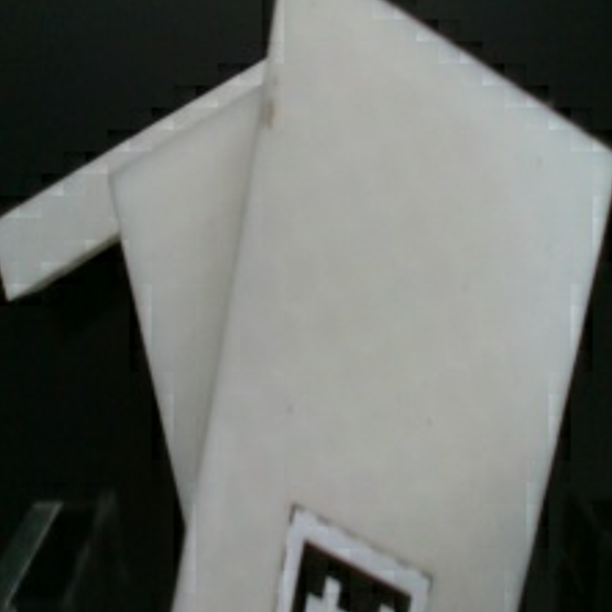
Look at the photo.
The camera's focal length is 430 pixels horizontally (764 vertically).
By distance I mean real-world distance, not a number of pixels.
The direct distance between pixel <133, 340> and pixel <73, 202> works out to 0.052 metres.
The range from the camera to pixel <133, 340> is 0.230 metres.
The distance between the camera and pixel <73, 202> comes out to 0.194 metres.
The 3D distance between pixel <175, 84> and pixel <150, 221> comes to 0.143 metres.
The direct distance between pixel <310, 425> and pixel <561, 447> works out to 0.235 metres.
